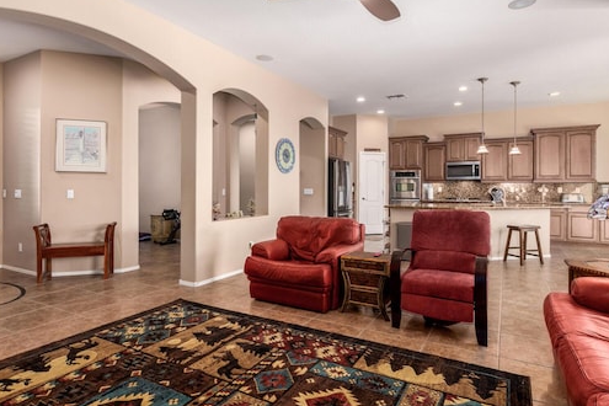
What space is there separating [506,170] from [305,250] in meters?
6.31

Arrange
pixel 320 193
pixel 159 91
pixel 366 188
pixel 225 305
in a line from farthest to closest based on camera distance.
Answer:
pixel 366 188 → pixel 320 193 → pixel 159 91 → pixel 225 305

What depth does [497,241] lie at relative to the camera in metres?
6.37

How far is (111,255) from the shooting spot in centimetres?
507

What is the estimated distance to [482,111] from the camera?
8665 millimetres

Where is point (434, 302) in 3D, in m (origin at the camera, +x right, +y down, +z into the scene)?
(1.05, 0.79, 3.10)

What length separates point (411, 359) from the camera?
8.90 ft

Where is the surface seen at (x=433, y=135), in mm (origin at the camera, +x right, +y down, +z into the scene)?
(3223, -1688, 9471)

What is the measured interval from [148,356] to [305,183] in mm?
5183

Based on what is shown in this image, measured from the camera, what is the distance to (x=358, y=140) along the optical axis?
9125mm

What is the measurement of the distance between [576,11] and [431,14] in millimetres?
1425

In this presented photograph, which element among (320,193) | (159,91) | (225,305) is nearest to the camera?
(225,305)

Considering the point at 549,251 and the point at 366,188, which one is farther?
the point at 366,188

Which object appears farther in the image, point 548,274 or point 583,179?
point 583,179

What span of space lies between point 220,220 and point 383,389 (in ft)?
10.5

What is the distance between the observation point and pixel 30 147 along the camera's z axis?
505 centimetres

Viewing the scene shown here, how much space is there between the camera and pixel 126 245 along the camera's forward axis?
5.41 meters

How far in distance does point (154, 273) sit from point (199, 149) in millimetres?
1956

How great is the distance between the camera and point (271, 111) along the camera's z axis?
580 centimetres

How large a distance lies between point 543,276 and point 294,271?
364cm

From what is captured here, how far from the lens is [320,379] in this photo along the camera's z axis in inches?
95.7

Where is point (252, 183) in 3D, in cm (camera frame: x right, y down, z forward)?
(-116, -44, 849)

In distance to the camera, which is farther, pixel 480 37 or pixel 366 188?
pixel 366 188
